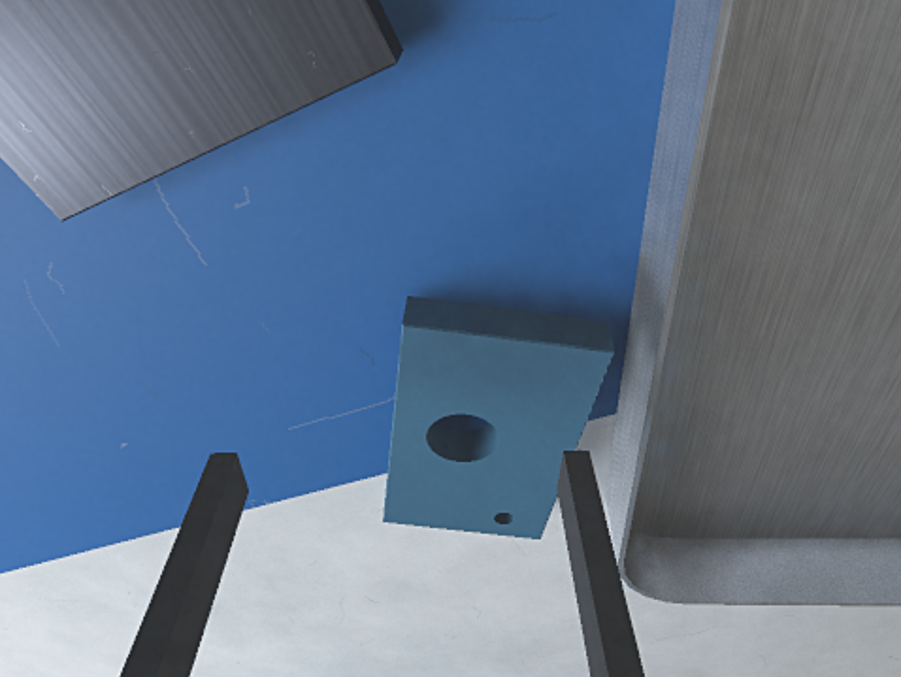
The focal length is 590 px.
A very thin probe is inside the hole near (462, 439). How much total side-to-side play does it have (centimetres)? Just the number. 2.1
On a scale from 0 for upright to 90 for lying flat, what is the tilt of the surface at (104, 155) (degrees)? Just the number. 90
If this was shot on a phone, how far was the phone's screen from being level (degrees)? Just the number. 41
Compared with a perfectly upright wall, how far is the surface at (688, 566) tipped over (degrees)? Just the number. 0
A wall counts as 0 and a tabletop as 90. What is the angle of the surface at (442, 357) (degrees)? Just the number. 90
